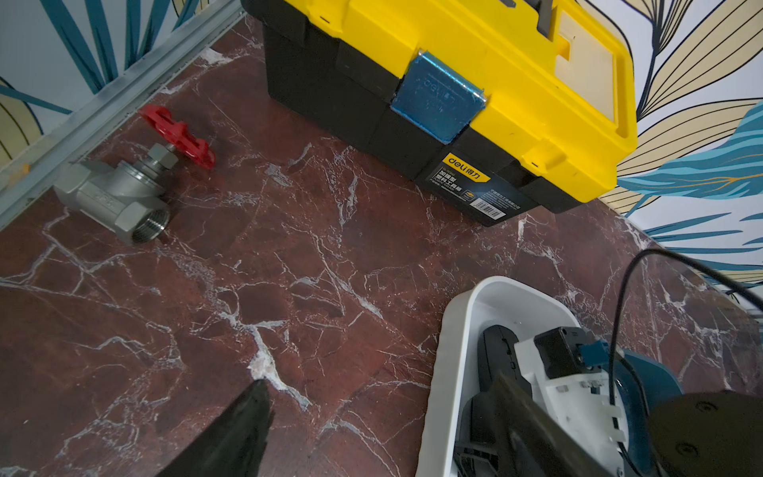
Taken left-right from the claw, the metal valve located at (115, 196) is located 0.207 meters to the left.
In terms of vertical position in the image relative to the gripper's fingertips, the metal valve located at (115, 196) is further up.
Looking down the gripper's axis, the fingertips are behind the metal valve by 0.137 meters.
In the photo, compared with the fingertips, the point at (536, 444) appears lower.
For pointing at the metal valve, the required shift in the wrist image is up.
